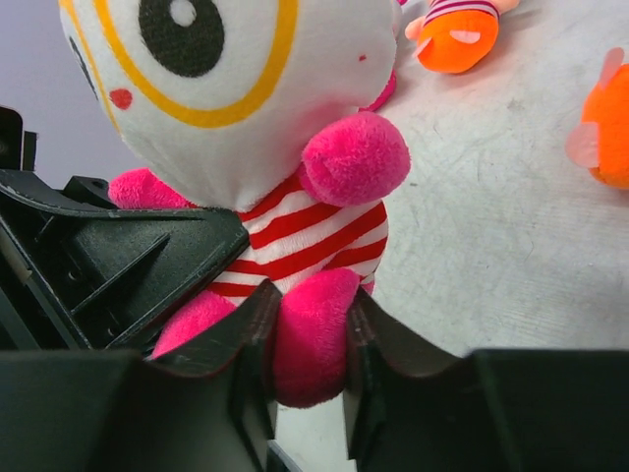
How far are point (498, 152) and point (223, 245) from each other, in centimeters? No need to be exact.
Around 34 cm.

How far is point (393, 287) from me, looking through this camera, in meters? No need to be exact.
Around 0.42 m.

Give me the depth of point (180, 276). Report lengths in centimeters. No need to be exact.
Around 15 cm.

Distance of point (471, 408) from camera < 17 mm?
No.

